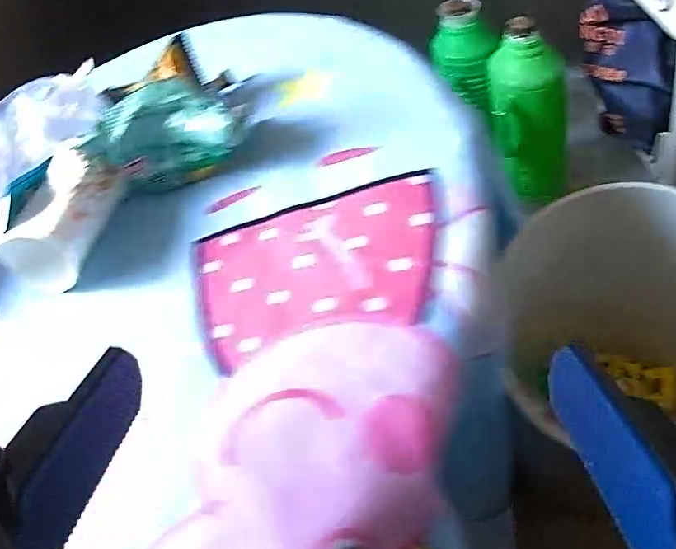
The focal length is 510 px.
Q1. Which has the larger distance to the camera, point (280, 171) or point (325, 490)?
A1. Point (280, 171)

Q2. Please compute the straight-line distance between point (124, 77) and point (223, 114).
A2. 0.266 m

Q3. Say which is nearer to the lens: point (458, 359) or point (124, 77).
A3. Point (458, 359)

Q4. depth from camera for point (223, 114)
A4. 0.256 m

Q5. What's the z-distance of point (208, 21) from the camera?
A5. 1.039 m

Q6. Depth estimate for point (507, 14), please.
A6. 0.985 m

Q7. How far is it from point (280, 171) over to point (458, 359)?
A7. 0.150 m

